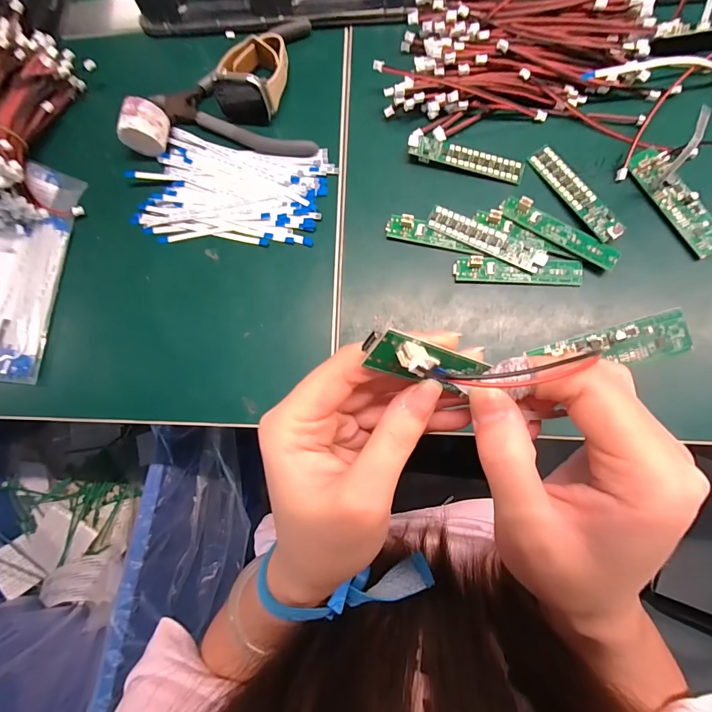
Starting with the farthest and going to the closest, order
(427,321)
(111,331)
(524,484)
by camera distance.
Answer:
1. (111,331)
2. (427,321)
3. (524,484)

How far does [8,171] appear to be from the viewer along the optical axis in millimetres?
261

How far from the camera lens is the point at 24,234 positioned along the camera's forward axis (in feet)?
0.98

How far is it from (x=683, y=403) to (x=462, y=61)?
279 mm

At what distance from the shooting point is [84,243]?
0.30 m

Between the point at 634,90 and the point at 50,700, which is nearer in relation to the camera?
the point at 634,90

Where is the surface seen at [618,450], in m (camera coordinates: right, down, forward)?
(0.079, 0.028, 0.111)

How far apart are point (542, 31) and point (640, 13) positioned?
64 mm

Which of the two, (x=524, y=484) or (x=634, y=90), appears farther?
(x=634, y=90)

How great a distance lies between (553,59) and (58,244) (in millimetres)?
402

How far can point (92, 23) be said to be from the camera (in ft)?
1.21

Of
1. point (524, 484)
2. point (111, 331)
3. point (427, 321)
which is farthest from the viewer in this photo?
point (111, 331)

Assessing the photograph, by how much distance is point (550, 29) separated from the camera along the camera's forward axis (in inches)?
10.20

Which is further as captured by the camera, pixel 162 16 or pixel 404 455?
pixel 162 16

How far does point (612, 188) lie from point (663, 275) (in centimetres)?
7.0

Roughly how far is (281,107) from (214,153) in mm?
67

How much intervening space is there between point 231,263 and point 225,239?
0.070ft

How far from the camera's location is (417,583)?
210 mm

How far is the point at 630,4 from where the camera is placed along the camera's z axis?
0.25 m

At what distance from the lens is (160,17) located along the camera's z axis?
1.036 feet

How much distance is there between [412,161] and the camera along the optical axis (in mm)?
279

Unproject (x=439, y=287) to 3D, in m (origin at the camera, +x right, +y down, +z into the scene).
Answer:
(0.060, -0.049, 0.262)

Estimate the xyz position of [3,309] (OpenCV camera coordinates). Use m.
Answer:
(-0.278, -0.037, 0.289)
